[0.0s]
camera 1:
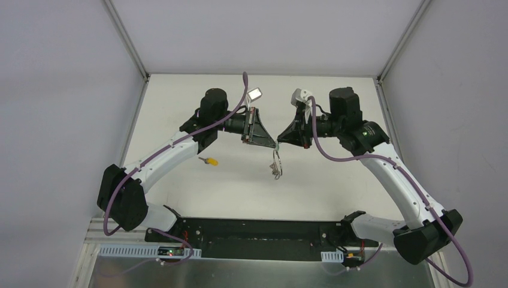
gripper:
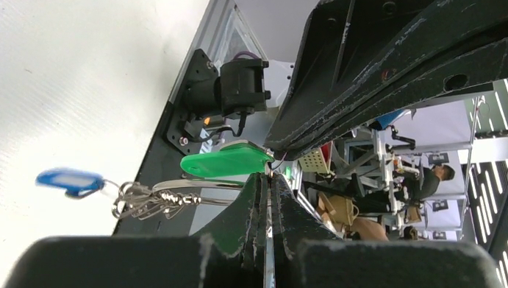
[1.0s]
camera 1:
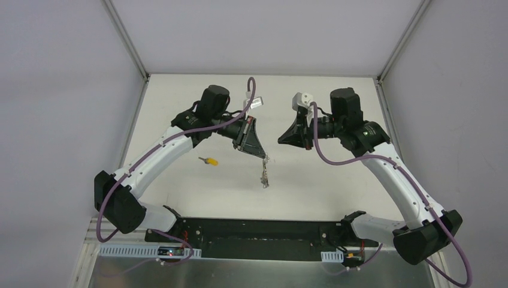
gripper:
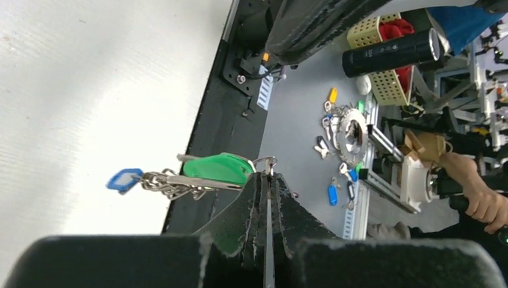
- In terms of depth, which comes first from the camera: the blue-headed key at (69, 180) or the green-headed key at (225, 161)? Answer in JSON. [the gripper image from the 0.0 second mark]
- {"estimate": "green-headed key"}
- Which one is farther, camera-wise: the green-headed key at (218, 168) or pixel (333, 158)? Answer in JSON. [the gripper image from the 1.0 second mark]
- {"estimate": "pixel (333, 158)"}
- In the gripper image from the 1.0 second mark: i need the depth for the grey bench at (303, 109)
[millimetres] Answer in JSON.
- {"estimate_mm": 643}
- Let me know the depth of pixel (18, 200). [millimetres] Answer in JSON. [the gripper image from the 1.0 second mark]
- {"estimate_mm": 295}
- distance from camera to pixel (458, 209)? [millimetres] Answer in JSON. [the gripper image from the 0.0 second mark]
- {"estimate_mm": 3359}
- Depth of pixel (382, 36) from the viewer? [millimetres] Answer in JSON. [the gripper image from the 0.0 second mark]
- {"estimate_mm": 142}
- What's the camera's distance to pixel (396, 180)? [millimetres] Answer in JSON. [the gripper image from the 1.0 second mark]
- {"estimate_mm": 944}
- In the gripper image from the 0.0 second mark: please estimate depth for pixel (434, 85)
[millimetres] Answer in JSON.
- {"estimate_mm": 127}
